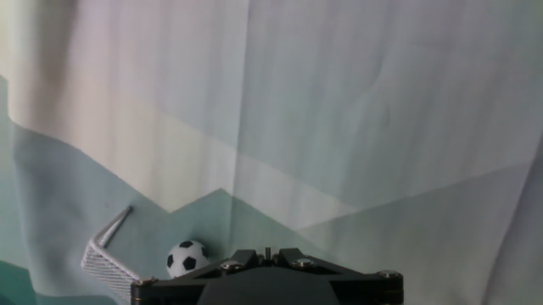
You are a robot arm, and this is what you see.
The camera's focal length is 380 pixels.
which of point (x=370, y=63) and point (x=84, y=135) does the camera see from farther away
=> point (x=84, y=135)
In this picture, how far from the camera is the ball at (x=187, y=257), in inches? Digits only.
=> 12.2
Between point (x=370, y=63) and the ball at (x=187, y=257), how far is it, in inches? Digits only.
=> 8.1
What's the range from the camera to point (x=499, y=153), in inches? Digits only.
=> 11.1
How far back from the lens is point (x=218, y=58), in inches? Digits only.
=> 11.3
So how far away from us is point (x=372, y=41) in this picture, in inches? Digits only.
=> 10.6
